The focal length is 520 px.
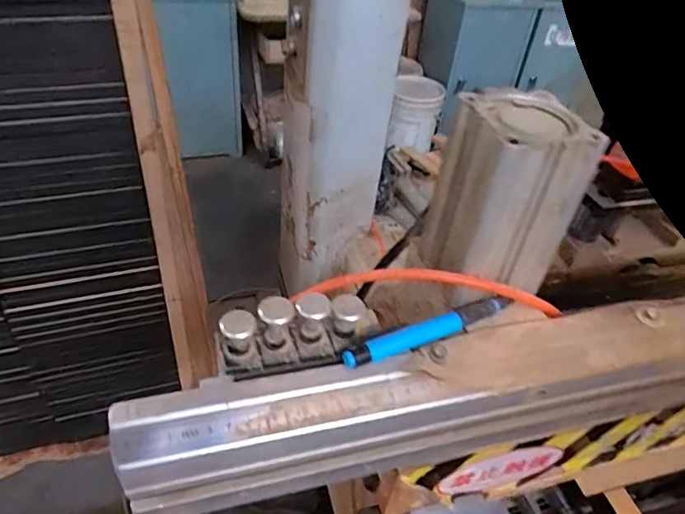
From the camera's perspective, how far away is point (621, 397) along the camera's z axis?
1.231ft

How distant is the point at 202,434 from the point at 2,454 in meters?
0.760

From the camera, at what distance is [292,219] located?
40.04 inches

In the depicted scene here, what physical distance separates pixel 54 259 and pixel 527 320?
21.75 inches

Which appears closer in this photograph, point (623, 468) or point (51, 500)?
point (623, 468)

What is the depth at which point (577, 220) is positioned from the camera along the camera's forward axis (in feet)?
2.299

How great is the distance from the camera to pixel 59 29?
476 mm

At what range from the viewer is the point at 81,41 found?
0.479 m

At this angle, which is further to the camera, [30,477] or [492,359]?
[30,477]

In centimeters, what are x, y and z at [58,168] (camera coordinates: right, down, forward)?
(-30.5, -9.5, 55.5)

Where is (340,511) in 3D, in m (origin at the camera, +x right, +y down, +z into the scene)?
(-0.007, 0.696, 1.416)

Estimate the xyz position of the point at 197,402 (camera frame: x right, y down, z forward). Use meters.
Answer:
(-0.076, 0.077, 0.273)

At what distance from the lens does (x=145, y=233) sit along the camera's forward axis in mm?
639

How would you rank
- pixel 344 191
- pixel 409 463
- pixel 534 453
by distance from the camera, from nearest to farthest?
pixel 409 463 < pixel 534 453 < pixel 344 191

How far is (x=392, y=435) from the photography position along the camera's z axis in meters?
0.314

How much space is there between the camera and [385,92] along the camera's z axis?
0.791 metres

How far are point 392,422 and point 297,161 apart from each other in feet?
2.253

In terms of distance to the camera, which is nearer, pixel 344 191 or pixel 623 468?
pixel 623 468

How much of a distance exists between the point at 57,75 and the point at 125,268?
259 millimetres

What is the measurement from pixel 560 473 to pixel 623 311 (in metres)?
0.166

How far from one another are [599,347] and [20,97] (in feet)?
1.778

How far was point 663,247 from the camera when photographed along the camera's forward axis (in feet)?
2.511

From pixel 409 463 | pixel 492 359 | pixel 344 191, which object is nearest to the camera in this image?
pixel 492 359
